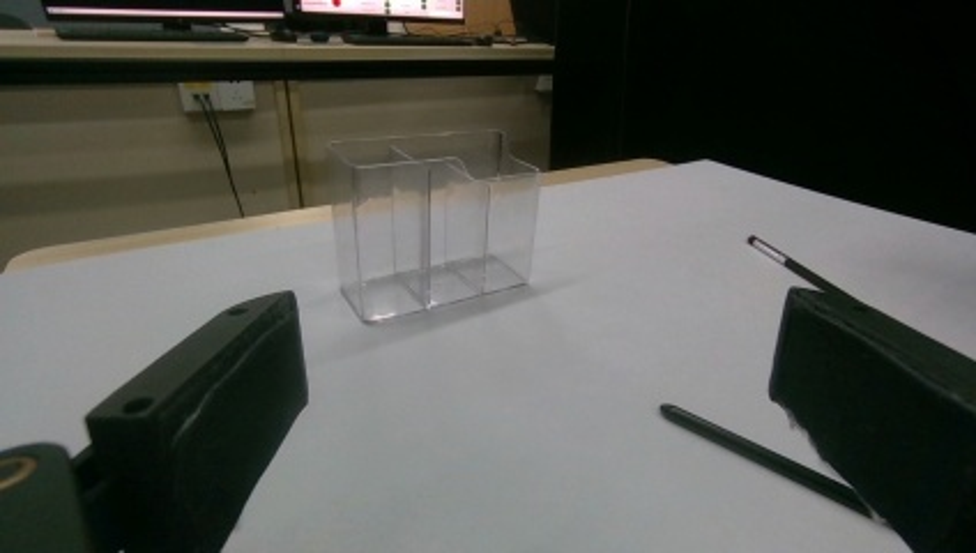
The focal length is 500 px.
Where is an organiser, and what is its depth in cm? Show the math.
Location: (436, 208)
Endpoints: (336, 233), (535, 215)
Apparent size = √((535 − 336)² + (233 − 215)²) = 200 px
Physical size ≈ 13.1 cm
Distance = focal length × physical size ÷ apparent size = 500 × 13.1 ÷ 200 = 32.8 cm
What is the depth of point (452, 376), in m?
0.272
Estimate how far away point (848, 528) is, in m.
0.201
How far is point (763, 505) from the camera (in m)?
0.209
